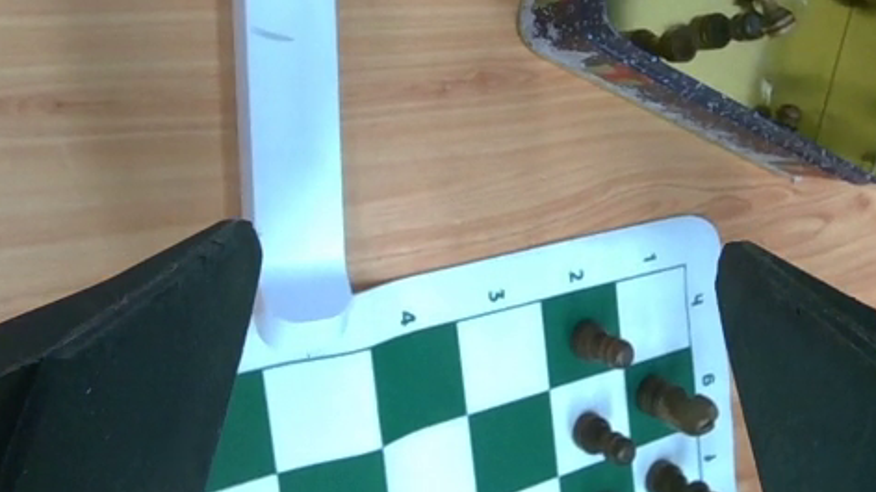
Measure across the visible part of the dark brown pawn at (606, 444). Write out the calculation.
True size ≈ 2.7 cm
Opposite edges: (578, 422), (630, 463)
Size in pixels = √((630 - 578)² + (463 - 422)²) = 66 px
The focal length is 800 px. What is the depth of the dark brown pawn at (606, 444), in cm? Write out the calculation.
Distance = focal length · true size / size in pixels = 800 · 2.7 / 66 = 32.7 cm
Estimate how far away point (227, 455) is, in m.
0.264
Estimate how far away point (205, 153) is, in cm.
26.0
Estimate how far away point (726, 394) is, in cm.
36.7
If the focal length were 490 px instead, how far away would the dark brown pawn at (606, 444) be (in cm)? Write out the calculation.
Distance = focal length · true size / size in pixels = 490 · 2.7 / 66 = 20.0 cm
